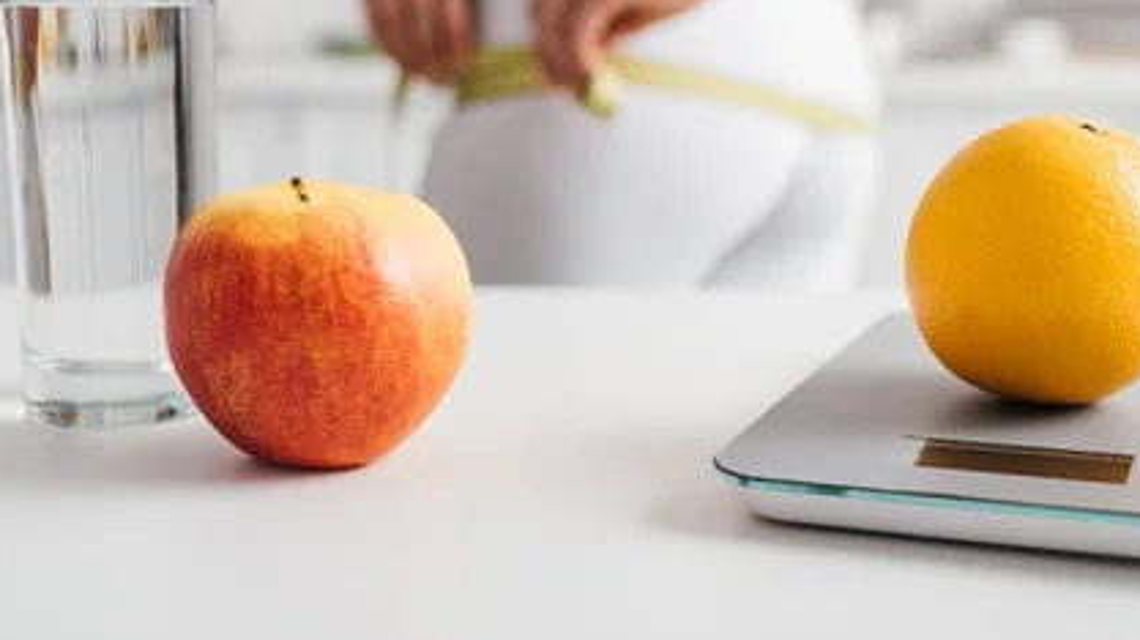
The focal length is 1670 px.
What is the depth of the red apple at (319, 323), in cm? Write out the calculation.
Edges: (163, 323), (472, 323)
Physical size ≈ 9.0 cm
Size in pixels = 472 − 163 = 309 px
Depth = focal length × physical size / size in pixels = 1670 × 9.0 / 309 = 48.6 cm
